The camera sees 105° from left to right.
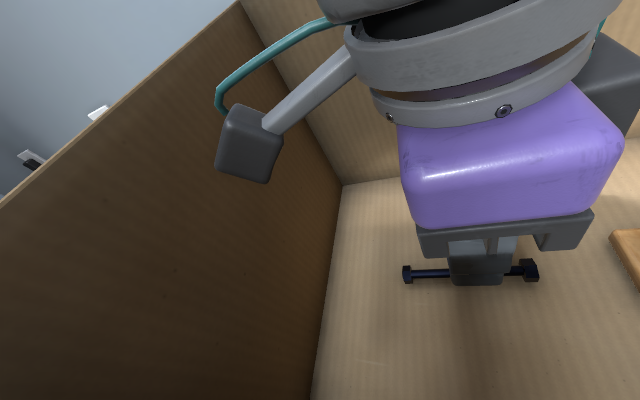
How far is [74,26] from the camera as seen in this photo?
0.442 meters

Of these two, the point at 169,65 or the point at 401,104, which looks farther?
the point at 169,65

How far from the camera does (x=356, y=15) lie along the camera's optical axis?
0.064 meters

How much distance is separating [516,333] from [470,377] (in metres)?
0.048

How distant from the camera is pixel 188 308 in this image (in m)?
0.129

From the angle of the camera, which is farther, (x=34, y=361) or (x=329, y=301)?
(x=329, y=301)

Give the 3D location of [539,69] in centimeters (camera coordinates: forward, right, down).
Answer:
(6.1, 5.4, -3.2)

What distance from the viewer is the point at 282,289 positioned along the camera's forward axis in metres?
0.201

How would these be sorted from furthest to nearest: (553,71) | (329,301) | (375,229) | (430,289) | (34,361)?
(375,229) → (329,301) → (430,289) → (34,361) → (553,71)

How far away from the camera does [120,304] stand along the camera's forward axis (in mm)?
103

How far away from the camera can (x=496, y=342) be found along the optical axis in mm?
187

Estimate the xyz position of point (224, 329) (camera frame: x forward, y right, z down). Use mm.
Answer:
(146, -57, 77)

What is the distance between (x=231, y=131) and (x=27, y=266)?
80 mm

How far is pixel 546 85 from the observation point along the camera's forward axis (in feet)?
0.204

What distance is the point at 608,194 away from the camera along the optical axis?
21.4cm

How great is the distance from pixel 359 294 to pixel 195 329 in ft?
0.543

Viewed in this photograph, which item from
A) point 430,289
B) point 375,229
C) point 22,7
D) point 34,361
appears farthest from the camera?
point 22,7

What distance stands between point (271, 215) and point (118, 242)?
4.20 inches

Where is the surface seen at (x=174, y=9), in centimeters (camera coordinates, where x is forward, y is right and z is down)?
(39.1, -23.0, -30.2)

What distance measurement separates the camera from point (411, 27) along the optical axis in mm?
61

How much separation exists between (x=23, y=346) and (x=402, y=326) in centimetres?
22.9

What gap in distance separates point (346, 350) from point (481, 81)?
0.237 meters

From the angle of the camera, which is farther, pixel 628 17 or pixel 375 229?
pixel 375 229
